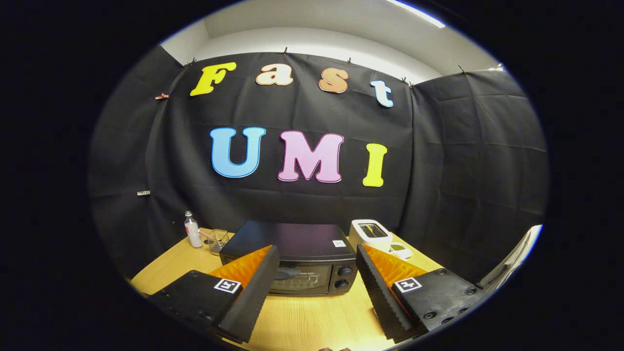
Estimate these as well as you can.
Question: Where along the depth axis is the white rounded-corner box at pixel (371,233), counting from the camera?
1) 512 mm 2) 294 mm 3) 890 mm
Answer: 1) 512 mm

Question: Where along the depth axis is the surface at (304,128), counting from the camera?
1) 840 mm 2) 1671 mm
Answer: 1) 840 mm

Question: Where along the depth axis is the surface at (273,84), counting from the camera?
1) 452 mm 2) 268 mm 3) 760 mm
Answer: 3) 760 mm

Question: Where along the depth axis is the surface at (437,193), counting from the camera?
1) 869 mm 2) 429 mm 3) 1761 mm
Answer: 1) 869 mm

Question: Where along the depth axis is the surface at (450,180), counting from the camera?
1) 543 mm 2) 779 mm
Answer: 2) 779 mm

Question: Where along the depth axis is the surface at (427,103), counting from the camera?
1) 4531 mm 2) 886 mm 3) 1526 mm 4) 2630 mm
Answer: 2) 886 mm

